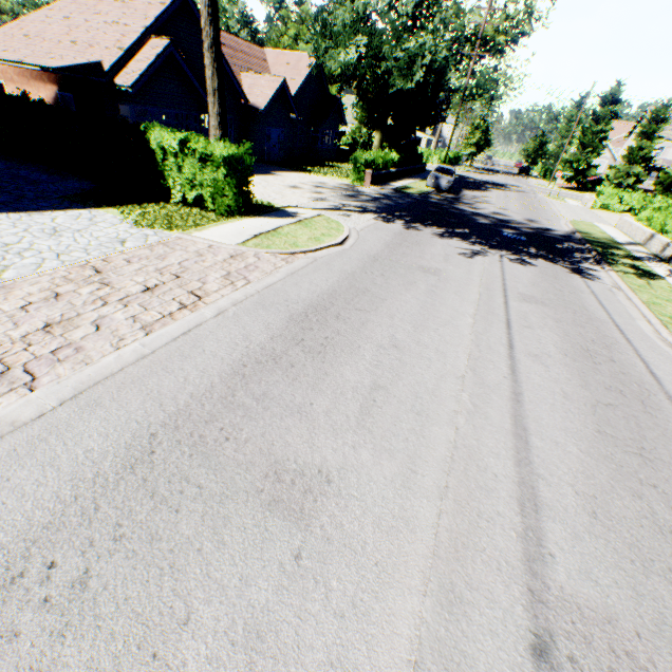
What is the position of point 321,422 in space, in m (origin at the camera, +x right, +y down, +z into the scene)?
(-0.19, 1.10, 4.34)

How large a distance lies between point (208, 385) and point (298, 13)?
104 meters

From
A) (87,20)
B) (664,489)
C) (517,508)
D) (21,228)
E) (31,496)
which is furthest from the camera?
(87,20)

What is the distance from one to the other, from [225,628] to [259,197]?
598 inches

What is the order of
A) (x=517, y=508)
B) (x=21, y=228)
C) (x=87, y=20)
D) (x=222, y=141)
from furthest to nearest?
(x=87, y=20)
(x=222, y=141)
(x=21, y=228)
(x=517, y=508)

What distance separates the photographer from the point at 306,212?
525 inches

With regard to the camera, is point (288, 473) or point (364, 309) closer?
point (288, 473)

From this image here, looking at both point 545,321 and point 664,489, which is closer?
point 664,489

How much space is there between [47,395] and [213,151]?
344 inches

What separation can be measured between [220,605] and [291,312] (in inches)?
186

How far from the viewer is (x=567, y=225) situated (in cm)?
2059

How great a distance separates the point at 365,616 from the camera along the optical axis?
8.83 feet

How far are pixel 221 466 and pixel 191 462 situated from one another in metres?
0.31

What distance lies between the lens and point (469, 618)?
9.13 ft

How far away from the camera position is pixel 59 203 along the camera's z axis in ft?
33.4

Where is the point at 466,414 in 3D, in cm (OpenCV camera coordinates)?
(187, 113, 487)

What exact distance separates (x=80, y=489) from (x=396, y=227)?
13.1m

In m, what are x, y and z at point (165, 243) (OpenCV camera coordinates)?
(-4.39, -2.39, 8.68)

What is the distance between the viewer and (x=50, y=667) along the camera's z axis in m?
2.20

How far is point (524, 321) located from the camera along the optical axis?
7.86m

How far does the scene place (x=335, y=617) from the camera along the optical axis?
2.66m

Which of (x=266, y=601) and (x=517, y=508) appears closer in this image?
(x=266, y=601)

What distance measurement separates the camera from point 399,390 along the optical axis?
510 cm
